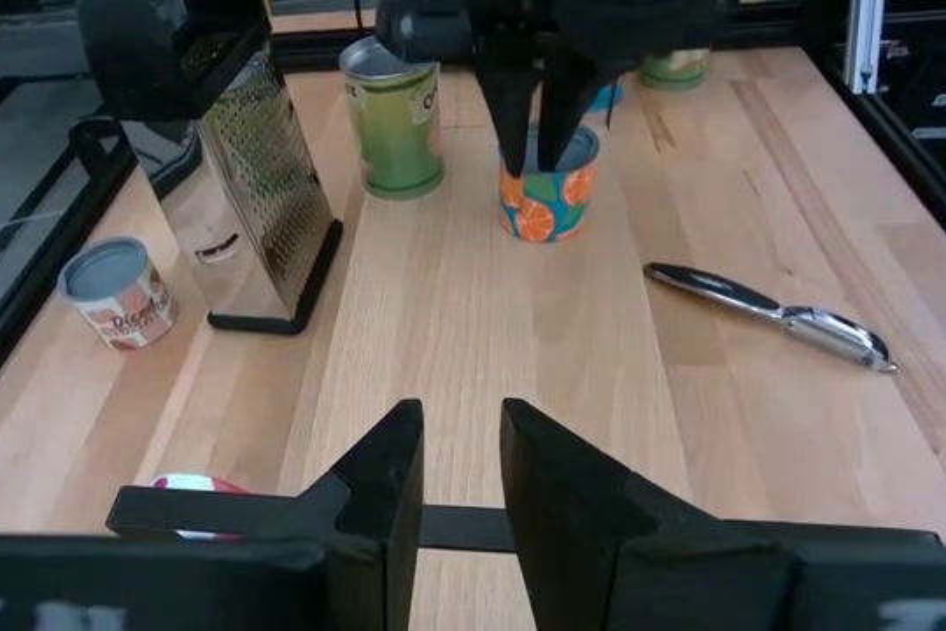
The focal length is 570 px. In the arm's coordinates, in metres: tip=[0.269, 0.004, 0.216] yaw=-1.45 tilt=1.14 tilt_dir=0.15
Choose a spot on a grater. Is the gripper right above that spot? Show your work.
Grater: at (258, 193)
Going straight down, the gripper lands: below the image
Error right in the image ≈ -0.114 m
Error up in the image ≈ 0.255 m
Image right, in the arm's axes = (cos(yaw), sin(yaw)) = (cos(-1.45), sin(-1.45)) = (0.121, -0.993)
Image up, in the arm's axes = (-sin(yaw), cos(yaw)) = (0.993, 0.121)
Move = error right × image right + error up × image up = -0.114 × (0.121, -0.993) + 0.255 × (0.993, 0.121) = (0.239, 0.144) m
Goal = tip + move = (0.269, 0.004) + (0.239, 0.144) = (0.508, 0.148) m
Distance to move = √(0.239² + 0.144²) = 0.279 m
Lined up (within 0.02 m)? 0.279 ≥ 0.02, so no
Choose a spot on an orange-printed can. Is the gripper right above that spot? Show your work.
Orange-printed can: at (549, 193)
Going straight down, the gripper lands: below the image
Error right in the image ≈ 0.075 m
Error up in the image ≈ 0.258 m
Image right, in the arm's axes = (cos(yaw), sin(yaw)) = (cos(-1.45), sin(-1.45)) = (0.121, -0.993)
Image up, in the arm's axes = (-sin(yaw), cos(yaw)) = (0.993, 0.121)
Move = error right × image right + error up × image up = 0.075 × (0.121, -0.993) + 0.258 × (0.993, 0.121) = (0.265, -0.043) m
Goal = tip + move = (0.269, 0.004) + (0.265, -0.043) = (0.534, -0.039) m
Distance to move = √(0.265² + (-0.043)²) = 0.268 m
Lined up (within 0.02 m)? 0.268 ≥ 0.02, so no
